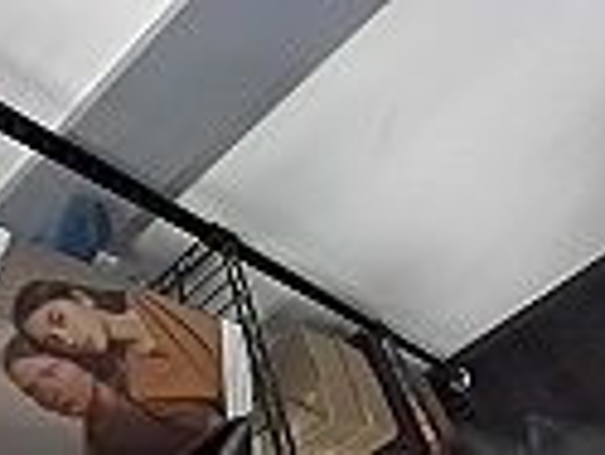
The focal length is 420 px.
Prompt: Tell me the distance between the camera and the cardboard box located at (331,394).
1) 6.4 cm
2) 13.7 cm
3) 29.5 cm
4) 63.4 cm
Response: 4) 63.4 cm

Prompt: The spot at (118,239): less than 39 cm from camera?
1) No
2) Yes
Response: 1) No

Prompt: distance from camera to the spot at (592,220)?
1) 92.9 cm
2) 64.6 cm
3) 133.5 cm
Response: 1) 92.9 cm

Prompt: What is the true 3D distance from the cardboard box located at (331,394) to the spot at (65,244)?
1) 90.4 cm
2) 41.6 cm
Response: 2) 41.6 cm

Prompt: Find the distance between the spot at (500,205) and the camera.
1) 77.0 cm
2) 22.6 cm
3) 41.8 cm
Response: 1) 77.0 cm

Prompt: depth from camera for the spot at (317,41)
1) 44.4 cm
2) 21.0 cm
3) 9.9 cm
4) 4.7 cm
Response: 1) 44.4 cm

